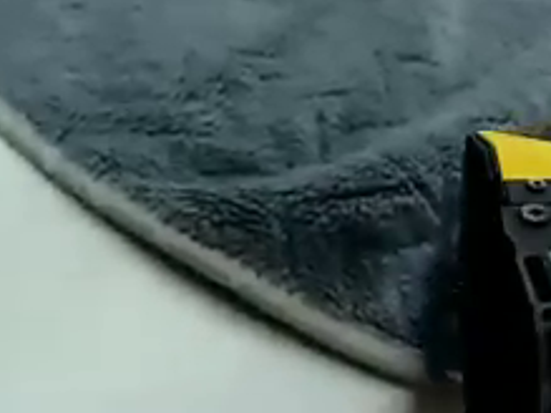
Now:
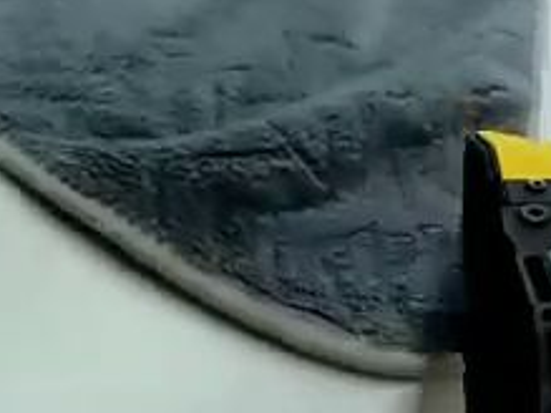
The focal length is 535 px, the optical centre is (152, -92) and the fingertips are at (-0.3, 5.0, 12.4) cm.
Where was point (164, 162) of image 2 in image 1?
[292, 206]
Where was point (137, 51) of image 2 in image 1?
[228, 73]
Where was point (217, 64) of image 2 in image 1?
[313, 87]
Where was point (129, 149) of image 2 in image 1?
[247, 191]
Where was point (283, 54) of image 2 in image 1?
[376, 75]
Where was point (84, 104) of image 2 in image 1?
[185, 137]
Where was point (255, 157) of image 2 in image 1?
[379, 195]
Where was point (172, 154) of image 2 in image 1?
[298, 197]
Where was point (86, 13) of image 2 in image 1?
[165, 29]
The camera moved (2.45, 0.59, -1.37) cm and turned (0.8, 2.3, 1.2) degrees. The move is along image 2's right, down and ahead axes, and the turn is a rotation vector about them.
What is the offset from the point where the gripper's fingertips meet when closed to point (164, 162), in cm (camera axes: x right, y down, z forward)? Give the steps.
Match in image 1: (292, 206)
Lens distortion: too large to triangulate
Depth ~ 13.3 cm
Right of the camera ~ 0.3 cm
Down from the camera ~ 6.8 cm
Offset = (right, down, depth) - fingertips = (0.3, 6.8, 13.3) - (-0.3, 5.0, 12.4) = (0.6, 1.8, 0.9) cm
Between the fingers? no
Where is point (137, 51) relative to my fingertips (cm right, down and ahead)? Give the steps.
Match in image 1: (228, 73)
Lens distortion: small
Corrected for the turn = (228, 73) rotated by (-0.8, -2.3, -1.2) degrees = (210, 79)
Parallax in x = 210 - 137 = 73 px
Pixels from centre = 210 - 152 = 58 px
Depth = (focal length * move right - pixels from centre * move ahead) / parallax = (535 * 2.45 - 58 * (-1.37)) / 73 = (1310.75 - (-79.46)) / 73 = 1390.21 / 73 = 19.0 cm
Right of the camera = (x - centre x) * depth / focal length = (137 - 152) * 19.0 / 535 = -0.5 cm
Down from the camera = (y - centre y) * depth / focal length = (51 - (-92)) * 19.0 / 535 = 5.1 cm
Offset = (right, down, depth) - fingertips = (-0.5, 5.1, 19.0) - (-0.3, 5.0, 12.4) = (-0.2, 0.1, 6.6) cm
Between the fingers? no
